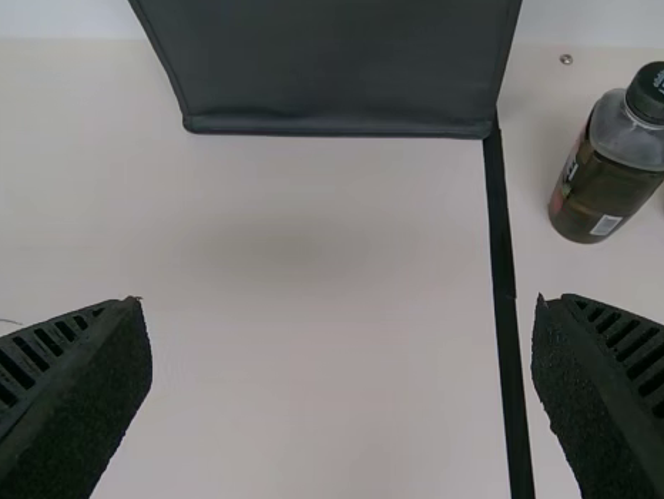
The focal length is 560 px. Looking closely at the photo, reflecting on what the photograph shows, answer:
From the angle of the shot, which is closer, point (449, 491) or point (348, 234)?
point (449, 491)

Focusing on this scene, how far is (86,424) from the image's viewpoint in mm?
91

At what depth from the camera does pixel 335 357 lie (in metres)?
0.447

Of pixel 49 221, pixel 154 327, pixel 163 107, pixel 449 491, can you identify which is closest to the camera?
pixel 449 491

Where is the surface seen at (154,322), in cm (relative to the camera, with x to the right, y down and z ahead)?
(-14.5, 6.1, 47.3)

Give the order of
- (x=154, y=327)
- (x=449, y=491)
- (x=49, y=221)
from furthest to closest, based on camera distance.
(x=49, y=221)
(x=154, y=327)
(x=449, y=491)

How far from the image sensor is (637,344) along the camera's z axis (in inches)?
3.51

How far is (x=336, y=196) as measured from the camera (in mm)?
518

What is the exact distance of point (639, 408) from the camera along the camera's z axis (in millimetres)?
74

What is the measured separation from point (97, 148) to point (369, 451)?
383 mm

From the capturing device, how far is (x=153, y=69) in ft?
1.988

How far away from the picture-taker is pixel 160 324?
18.57 inches

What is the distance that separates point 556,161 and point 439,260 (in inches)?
6.20

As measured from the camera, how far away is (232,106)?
53.6cm

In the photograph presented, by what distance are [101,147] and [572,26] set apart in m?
0.488

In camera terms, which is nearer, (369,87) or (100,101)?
(369,87)

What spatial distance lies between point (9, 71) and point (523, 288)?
56.2 cm

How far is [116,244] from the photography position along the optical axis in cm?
51.0

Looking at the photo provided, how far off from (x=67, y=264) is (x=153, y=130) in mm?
154

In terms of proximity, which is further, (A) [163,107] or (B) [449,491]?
(A) [163,107]

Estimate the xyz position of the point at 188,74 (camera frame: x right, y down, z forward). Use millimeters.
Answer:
(-123, -151, 504)

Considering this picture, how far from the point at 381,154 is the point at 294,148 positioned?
83 millimetres

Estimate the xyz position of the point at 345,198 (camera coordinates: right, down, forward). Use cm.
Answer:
(1.3, -4.6, 51.6)
